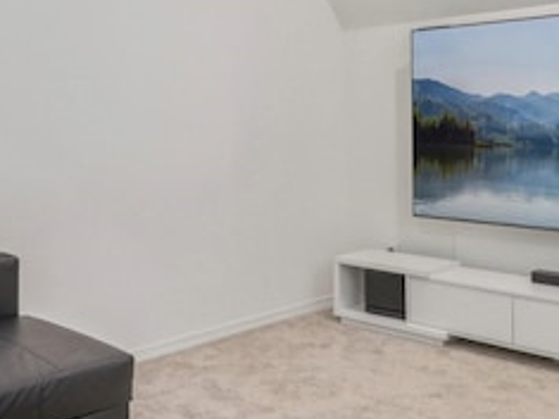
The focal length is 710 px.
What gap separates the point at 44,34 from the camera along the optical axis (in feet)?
10.4

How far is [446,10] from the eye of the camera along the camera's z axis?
4.59m

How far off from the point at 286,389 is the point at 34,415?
1.48 meters

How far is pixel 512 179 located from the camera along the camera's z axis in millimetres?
4337

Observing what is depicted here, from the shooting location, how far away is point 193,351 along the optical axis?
13.0 ft

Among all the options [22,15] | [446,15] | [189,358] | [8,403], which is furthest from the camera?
[446,15]

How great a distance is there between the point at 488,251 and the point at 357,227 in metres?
0.86

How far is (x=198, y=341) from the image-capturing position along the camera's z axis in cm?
407

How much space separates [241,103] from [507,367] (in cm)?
196

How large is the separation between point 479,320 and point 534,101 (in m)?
1.23

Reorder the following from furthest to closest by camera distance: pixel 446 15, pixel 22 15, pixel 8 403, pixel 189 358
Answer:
pixel 446 15 > pixel 189 358 > pixel 22 15 > pixel 8 403

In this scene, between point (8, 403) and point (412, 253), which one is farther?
point (412, 253)

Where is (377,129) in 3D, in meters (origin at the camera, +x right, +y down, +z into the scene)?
(0.63, -0.55, 4.98)

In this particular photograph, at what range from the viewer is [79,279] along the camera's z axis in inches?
136

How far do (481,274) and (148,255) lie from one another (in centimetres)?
190

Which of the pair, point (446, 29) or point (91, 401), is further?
point (446, 29)

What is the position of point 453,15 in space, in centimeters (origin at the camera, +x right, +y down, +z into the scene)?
(105, -122, 458)

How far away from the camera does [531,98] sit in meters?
4.22

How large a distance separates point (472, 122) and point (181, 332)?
207cm

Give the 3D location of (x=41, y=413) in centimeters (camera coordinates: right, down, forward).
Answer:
(-76, 64, 227)

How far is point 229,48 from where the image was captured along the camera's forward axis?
13.7 feet

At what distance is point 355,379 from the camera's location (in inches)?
144
